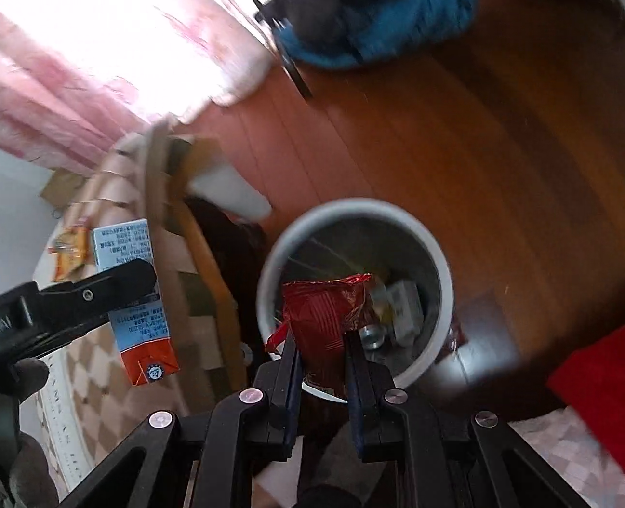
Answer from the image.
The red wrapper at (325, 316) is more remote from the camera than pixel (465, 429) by 45 mm.
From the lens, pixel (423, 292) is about 499 mm away.
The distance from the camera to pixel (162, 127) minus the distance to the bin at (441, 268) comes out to 134 mm.
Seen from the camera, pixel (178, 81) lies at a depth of 866 mm.
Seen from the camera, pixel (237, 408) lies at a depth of 71 mm.
